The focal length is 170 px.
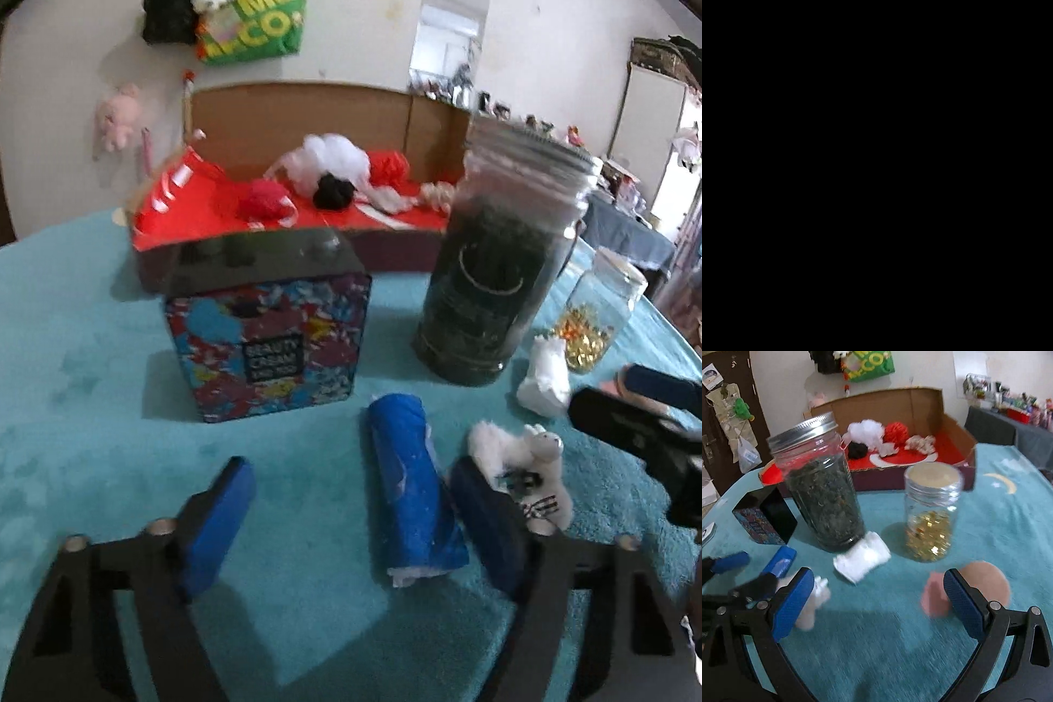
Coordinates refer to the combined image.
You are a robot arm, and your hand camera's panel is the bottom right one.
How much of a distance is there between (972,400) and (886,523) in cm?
133.0

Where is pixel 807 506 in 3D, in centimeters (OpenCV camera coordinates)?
(-5.8, -1.6, 12.8)

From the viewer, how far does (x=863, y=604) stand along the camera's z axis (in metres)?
0.13

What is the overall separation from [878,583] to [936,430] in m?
0.40

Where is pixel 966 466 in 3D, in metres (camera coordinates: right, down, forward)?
(0.109, -0.073, 0.174)

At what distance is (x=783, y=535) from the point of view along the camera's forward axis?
0.610 ft

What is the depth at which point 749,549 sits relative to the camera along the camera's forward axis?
0.645 feet

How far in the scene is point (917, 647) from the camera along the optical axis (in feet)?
0.31

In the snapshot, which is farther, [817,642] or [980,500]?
[980,500]

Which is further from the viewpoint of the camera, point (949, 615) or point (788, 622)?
point (949, 615)

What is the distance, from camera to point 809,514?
0.14 metres

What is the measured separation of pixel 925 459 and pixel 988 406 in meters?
1.11

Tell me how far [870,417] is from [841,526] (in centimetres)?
36.3

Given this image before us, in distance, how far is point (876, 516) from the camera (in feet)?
0.65

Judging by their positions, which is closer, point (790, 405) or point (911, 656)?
point (911, 656)

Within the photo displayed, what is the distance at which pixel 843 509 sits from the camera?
14.3 centimetres

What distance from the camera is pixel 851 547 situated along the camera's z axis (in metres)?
0.17
